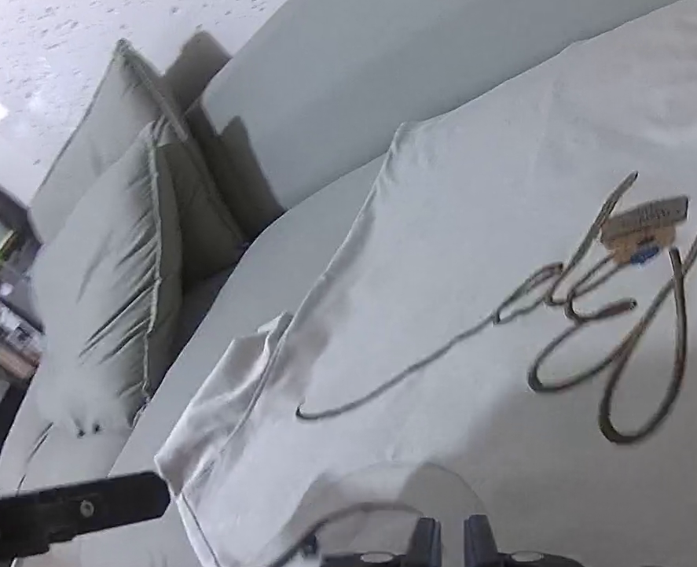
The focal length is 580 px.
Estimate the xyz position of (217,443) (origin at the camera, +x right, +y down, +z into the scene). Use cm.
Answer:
(-10.0, 11.5, 42.1)

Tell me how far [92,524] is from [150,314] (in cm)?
67.3

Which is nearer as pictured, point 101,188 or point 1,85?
point 101,188

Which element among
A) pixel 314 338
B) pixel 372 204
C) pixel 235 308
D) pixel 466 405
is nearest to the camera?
pixel 466 405

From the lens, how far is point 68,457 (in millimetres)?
1011

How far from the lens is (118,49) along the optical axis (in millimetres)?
916

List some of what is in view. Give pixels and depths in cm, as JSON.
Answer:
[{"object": "paper tag", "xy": [647, 219], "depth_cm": 25.7}]

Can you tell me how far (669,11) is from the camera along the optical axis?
0.414 metres

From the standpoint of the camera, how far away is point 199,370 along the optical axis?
26.58 inches

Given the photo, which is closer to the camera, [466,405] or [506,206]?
[466,405]

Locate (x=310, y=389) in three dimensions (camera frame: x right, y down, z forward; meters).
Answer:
(-0.026, 0.071, 0.398)

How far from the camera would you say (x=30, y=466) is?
1353 mm

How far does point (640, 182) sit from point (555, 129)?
0.137m

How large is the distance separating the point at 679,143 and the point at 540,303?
0.130m

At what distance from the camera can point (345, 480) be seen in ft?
0.904

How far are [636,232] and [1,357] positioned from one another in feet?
9.483

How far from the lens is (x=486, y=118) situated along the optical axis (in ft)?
1.727

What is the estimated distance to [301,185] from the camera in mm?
870
